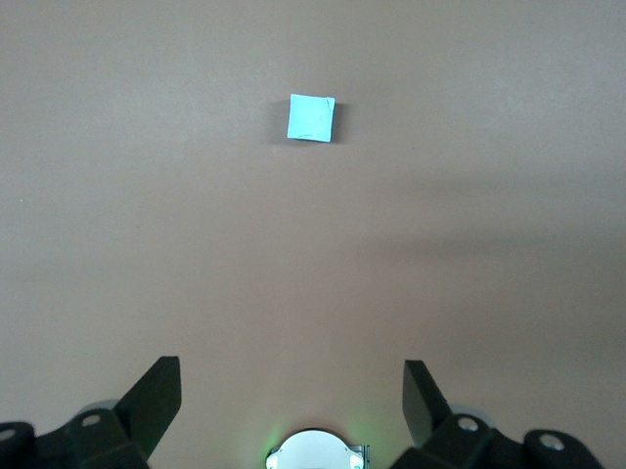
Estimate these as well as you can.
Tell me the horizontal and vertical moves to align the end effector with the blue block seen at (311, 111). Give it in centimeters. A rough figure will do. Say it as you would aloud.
Zero centimetres to the right, twenty-one centimetres up

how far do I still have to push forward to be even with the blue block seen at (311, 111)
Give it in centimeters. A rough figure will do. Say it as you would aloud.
Thirty-eight centimetres

